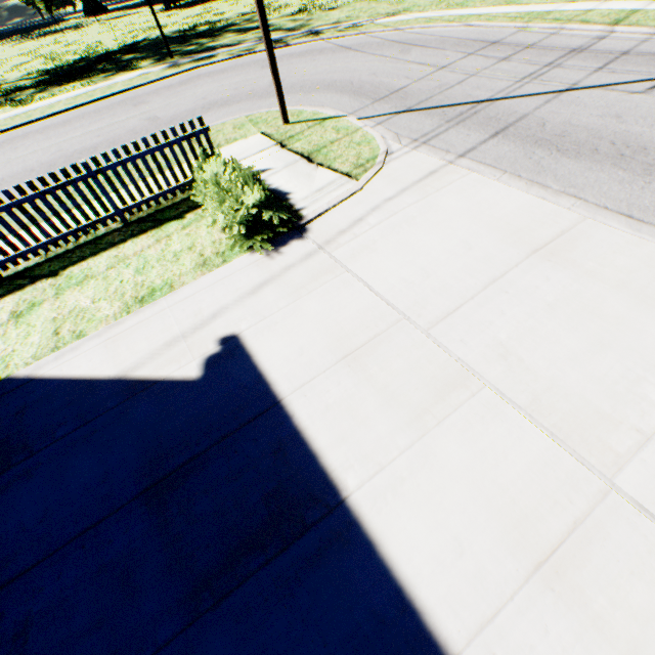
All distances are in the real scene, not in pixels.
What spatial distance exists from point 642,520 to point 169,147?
28.4ft

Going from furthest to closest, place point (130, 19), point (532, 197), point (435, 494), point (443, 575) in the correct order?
1. point (130, 19)
2. point (532, 197)
3. point (435, 494)
4. point (443, 575)

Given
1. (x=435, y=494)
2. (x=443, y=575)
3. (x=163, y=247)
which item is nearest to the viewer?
(x=443, y=575)

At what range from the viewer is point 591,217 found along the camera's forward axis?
15.9 ft

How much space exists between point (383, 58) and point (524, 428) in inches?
545

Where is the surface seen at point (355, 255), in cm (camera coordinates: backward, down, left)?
(-514, -113, -44)

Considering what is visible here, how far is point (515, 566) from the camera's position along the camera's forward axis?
252cm

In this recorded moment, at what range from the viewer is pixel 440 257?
4766mm

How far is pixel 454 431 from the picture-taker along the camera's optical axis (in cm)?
322

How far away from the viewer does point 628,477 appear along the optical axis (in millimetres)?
2766

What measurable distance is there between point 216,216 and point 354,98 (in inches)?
260

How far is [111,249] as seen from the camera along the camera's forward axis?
21.0 feet

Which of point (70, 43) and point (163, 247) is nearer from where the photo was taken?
point (163, 247)

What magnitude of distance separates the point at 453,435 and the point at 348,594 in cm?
162

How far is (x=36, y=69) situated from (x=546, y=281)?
36.8 m

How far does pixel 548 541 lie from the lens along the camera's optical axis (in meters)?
2.58

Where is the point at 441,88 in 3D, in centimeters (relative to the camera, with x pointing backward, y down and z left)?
(-918, -670, -320)

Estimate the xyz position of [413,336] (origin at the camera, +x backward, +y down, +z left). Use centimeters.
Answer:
(-402, 11, -106)

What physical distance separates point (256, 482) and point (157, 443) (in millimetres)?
1286

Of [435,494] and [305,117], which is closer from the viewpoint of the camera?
[435,494]

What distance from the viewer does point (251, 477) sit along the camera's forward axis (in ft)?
10.6

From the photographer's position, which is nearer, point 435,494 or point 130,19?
point 435,494

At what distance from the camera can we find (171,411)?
386cm
